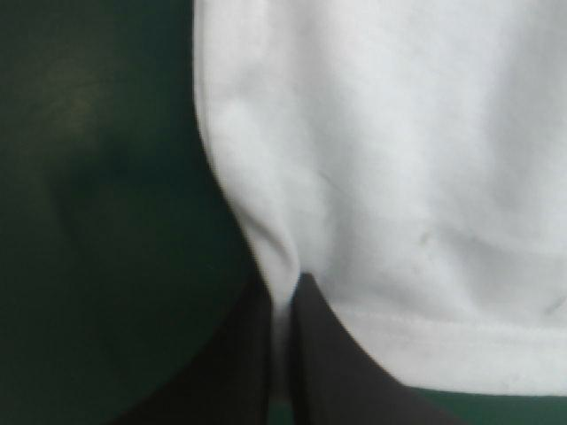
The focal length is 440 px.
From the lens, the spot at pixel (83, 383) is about 13.7 centimeters away.
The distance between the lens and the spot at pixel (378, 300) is 12.0 centimeters.
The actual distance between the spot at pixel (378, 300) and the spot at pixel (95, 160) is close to 8.1 centimeters.
